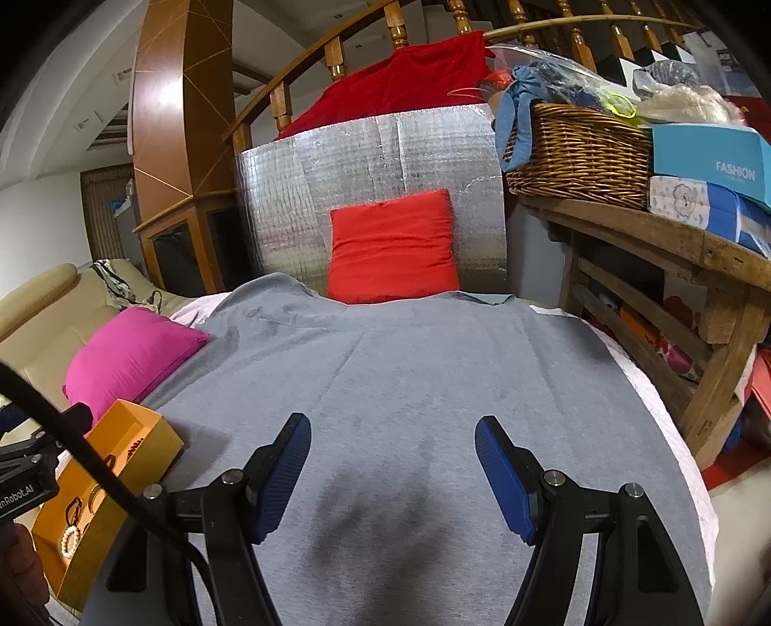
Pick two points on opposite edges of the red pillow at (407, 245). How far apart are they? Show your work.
Physical span ≈ 39.0 cm
Edges: (331, 255), (452, 240)
Span in pixels = √((452 - 331)² + (255 - 240)²) = 122 px
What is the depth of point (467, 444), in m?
0.318
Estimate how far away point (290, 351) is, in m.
0.578
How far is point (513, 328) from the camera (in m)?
0.526
